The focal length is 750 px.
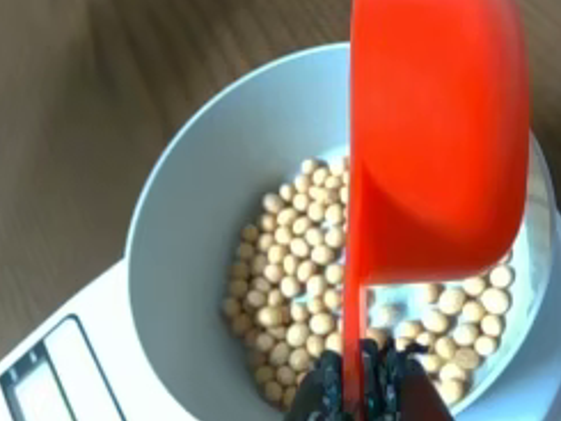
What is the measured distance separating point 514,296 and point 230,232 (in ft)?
0.308

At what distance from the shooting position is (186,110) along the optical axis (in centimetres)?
35.1

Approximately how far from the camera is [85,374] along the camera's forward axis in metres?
0.285

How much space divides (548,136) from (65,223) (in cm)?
21.5

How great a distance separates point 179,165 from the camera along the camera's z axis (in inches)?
9.17

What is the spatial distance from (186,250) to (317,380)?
5.83 inches

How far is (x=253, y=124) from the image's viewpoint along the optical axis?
0.790 ft

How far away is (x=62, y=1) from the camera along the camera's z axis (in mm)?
417

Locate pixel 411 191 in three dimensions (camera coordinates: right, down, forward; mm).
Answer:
(19, -3, 103)

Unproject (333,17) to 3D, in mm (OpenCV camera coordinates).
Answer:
(25, -91, 344)

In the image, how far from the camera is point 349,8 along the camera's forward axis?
34.3cm

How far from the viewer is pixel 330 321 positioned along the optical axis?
0.230m

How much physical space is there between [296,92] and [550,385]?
11.6 centimetres

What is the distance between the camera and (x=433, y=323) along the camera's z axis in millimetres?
218

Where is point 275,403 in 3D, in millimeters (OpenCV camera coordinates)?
(-1, 58, 228)

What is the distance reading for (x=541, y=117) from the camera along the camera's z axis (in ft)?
0.935

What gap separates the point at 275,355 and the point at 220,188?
0.056 meters
